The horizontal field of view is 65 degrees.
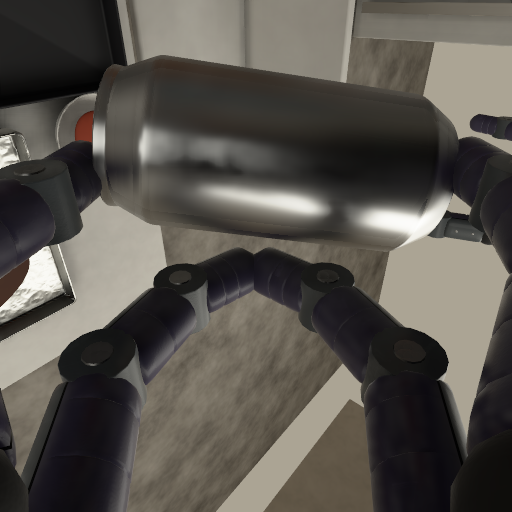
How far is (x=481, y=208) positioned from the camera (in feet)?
0.372

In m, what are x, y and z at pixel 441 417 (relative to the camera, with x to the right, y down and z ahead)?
(0.044, 0.038, 0.094)

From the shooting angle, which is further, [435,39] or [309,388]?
[309,388]

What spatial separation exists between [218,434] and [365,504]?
3024 millimetres

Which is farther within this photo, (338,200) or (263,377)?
(263,377)

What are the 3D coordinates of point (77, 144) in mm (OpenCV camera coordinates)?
(-59, -37, 131)

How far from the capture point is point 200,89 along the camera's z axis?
0.398ft

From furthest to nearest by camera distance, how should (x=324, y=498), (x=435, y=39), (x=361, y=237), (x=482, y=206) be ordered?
1. (x=324, y=498)
2. (x=435, y=39)
3. (x=361, y=237)
4. (x=482, y=206)

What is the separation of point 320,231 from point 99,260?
0.900m

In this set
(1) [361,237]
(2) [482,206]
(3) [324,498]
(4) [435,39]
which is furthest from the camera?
(3) [324,498]

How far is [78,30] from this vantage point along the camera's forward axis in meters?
0.728

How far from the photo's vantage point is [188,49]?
1250 mm

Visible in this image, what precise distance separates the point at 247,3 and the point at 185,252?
128.8 cm

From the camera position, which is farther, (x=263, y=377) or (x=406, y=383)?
(x=263, y=377)

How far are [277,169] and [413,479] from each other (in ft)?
0.288

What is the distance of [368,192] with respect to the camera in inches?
5.01

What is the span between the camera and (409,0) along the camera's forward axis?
2.459 metres

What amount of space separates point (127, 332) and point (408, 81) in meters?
4.309

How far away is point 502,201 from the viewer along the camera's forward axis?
103 millimetres

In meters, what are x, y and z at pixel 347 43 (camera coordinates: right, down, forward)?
(0.275, -0.639, 1.195)

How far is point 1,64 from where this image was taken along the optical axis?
25.86 inches

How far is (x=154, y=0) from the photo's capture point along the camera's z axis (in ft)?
3.637

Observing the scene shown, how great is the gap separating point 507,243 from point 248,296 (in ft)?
9.416
